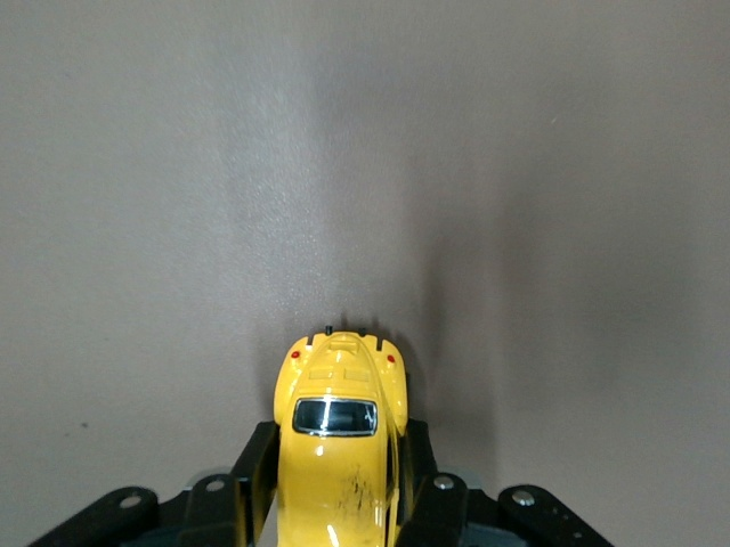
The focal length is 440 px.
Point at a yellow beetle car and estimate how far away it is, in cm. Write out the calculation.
Location: (340, 403)
Edges: (281, 438), (399, 438)
Span in pixels = 399 - 281 = 118 px
Real span ≈ 3.8 cm
Depth = focal length · real span / span in pixels = 440 · 3.8 / 118 = 14.2 cm
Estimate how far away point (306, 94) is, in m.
0.15
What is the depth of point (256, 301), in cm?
16.3
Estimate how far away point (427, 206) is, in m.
0.15
